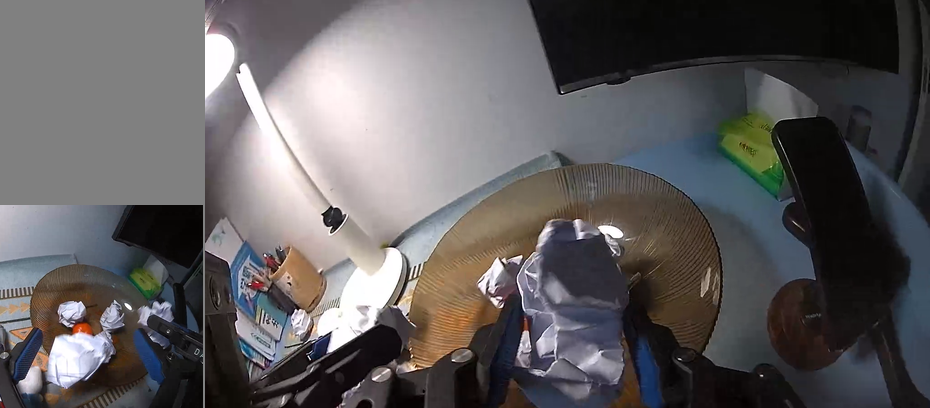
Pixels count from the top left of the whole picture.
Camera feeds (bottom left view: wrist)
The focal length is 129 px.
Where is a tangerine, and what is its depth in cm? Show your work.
Position in the image: (82, 328)
Opposite edges: (72, 327), (92, 328)
Apparent size = sqrt((92 - 72)^2 + (328 - 327)^2) = 20 px
Physical size: about 3.6 cm
Distance = focal length * physical size / apparent size = 129 * 3.6 / 20 = 23.2 cm
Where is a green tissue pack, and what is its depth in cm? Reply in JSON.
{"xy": [147, 282], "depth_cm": 46.4}
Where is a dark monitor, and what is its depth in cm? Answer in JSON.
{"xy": [172, 217], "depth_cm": 27.4}
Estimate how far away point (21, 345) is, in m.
0.083
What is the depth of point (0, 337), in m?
0.157
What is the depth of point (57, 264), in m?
0.368
